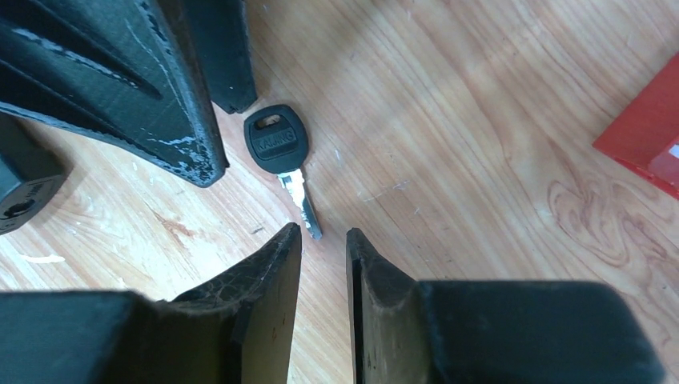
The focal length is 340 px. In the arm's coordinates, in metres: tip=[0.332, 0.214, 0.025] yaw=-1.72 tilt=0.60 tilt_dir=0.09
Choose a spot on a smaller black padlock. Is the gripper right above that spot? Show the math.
Smaller black padlock: at (31, 168)
Where the gripper would land: (327, 221)
Error right in the image ≈ -0.141 m
Error up in the image ≈ 0.025 m
Image right, in the arm's axes = (cos(yaw), sin(yaw)) = (cos(-1.72), sin(-1.72)) = (-0.149, -0.989)
Image up, in the arm's axes = (-sin(yaw), cos(yaw)) = (0.989, -0.149)
Move = error right × image right + error up × image up = -0.141 × (-0.149, -0.989) + 0.025 × (0.989, -0.149) = (0.046, 0.136) m
Goal = tip + move = (0.332, 0.214) + (0.046, 0.136) = (0.378, 0.350) m
Distance to move = √(0.046² + 0.136²) = 0.144 m
Lined up (within 0.02 m)? 0.144 ≥ 0.02, so no
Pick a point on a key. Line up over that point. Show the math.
Key: at (276, 139)
Where the gripper would land: (327, 221)
Error right in the image ≈ -0.020 m
Error up in the image ≈ 0.039 m
Image right, in the arm's axes = (cos(yaw), sin(yaw)) = (cos(-1.72), sin(-1.72)) = (-0.149, -0.989)
Image up, in the arm's axes = (-sin(yaw), cos(yaw)) = (0.989, -0.149)
Move = error right × image right + error up × image up = -0.020 × (-0.149, -0.989) + 0.039 × (0.989, -0.149) = (0.042, 0.014) m
Goal = tip + move = (0.332, 0.214) + (0.042, 0.014) = (0.374, 0.228) m
Distance to move = √(0.042² + 0.014²) = 0.044 m
Lined up already (within 0.02 m)? 0.044 ≥ 0.02, so no
